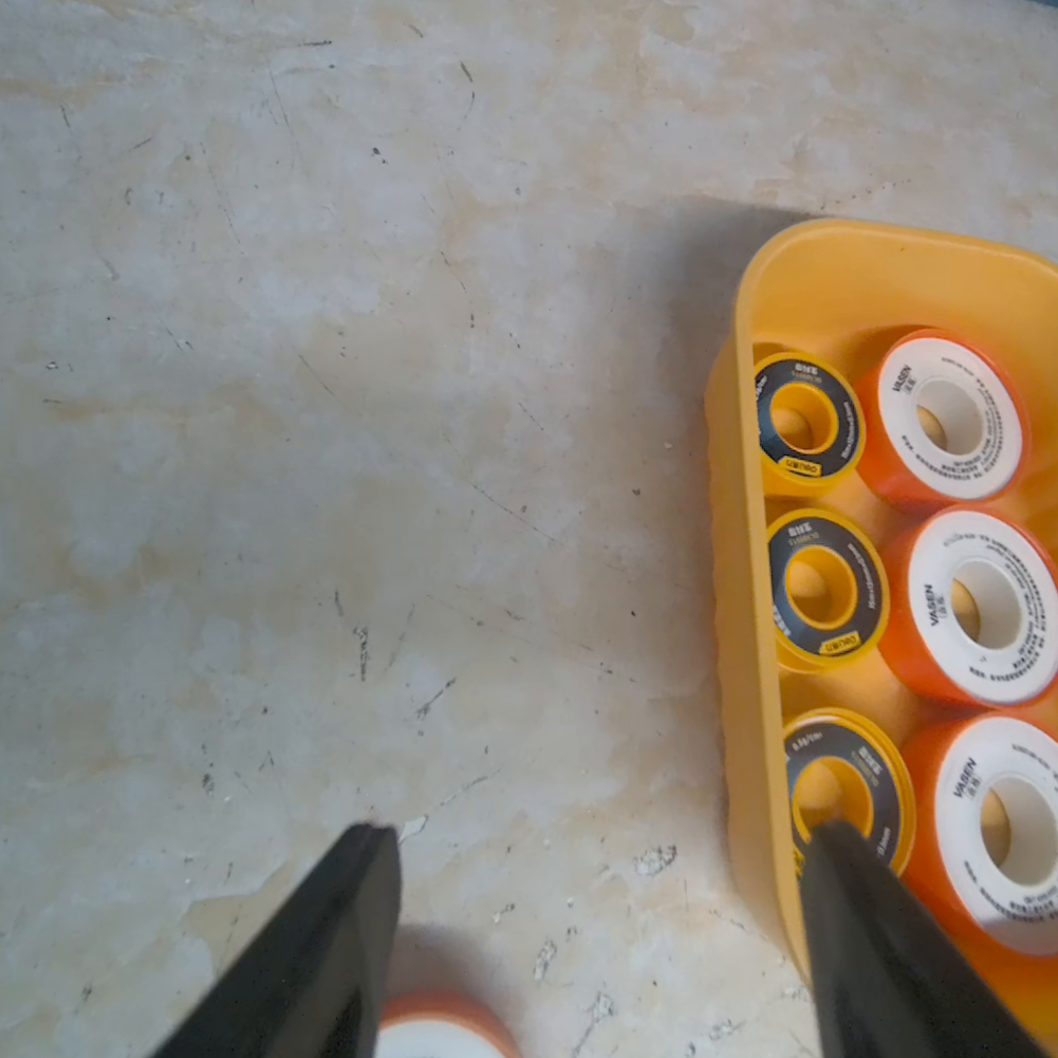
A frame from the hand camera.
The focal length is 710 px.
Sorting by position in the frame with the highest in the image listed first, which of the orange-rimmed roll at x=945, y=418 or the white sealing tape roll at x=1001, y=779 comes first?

The orange-rimmed roll

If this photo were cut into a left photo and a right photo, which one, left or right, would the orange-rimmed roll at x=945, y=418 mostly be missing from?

Left

